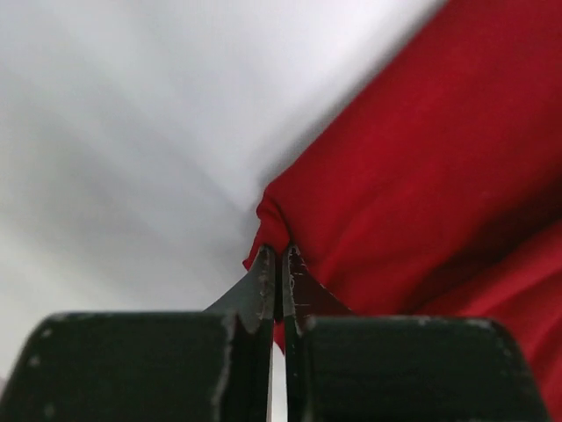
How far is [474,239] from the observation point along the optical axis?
13.9cm

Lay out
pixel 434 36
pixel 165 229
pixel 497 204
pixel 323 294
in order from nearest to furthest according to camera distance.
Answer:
pixel 323 294 → pixel 434 36 → pixel 497 204 → pixel 165 229

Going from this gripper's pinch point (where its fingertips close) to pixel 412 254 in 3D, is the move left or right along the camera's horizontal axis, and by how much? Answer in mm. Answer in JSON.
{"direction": "right", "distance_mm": 57}

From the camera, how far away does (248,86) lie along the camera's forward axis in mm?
127

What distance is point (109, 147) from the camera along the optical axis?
140 millimetres

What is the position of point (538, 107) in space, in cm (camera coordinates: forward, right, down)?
(11.4, 8.7, -3.4)

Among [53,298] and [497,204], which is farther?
[53,298]

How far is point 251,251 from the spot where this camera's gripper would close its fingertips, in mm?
13

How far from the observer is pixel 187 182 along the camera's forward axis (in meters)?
0.146

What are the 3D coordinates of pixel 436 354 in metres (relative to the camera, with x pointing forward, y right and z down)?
(0.031, 0.014, 0.014)

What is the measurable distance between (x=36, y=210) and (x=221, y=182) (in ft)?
0.291

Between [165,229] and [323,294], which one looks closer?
[323,294]

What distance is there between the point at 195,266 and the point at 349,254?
74mm

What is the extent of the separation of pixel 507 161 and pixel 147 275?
0.164m

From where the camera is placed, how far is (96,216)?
156 mm

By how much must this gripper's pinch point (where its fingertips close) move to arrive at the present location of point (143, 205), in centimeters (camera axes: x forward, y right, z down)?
(0.2, -6.0, -2.0)

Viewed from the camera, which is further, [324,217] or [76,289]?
[76,289]

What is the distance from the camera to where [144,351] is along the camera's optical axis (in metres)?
0.032

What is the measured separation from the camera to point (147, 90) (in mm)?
129

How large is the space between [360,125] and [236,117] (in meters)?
0.047

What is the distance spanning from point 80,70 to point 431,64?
0.126 m

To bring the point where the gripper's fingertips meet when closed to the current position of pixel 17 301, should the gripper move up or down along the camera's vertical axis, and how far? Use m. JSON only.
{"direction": "down", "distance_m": 0.032}

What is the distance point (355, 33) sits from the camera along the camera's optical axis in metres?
0.117

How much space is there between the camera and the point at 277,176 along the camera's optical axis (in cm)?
14.2

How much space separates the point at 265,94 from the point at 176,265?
0.301ft

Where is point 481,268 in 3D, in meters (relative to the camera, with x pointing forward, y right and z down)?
(0.144, 0.085, 0.025)

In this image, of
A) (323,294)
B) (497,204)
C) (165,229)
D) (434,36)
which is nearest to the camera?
(323,294)
